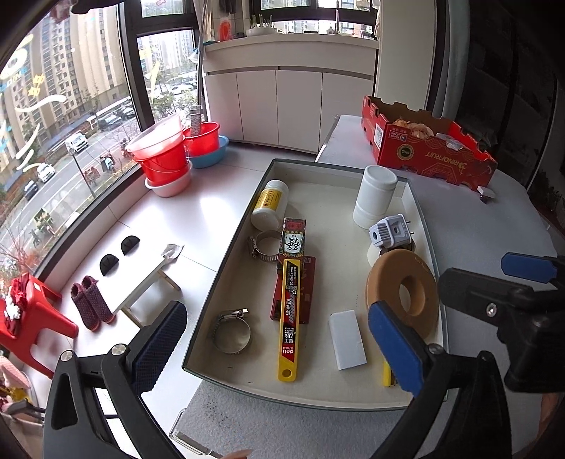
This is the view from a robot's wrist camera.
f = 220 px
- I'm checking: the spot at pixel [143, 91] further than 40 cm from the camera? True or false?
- true
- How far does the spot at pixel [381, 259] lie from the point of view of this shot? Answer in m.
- 0.157 m
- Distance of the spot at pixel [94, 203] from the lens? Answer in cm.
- 94.6 cm
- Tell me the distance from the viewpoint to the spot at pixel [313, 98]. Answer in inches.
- 41.2 in
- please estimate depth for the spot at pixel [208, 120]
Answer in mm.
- 1503 mm
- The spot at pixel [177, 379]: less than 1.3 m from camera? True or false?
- true
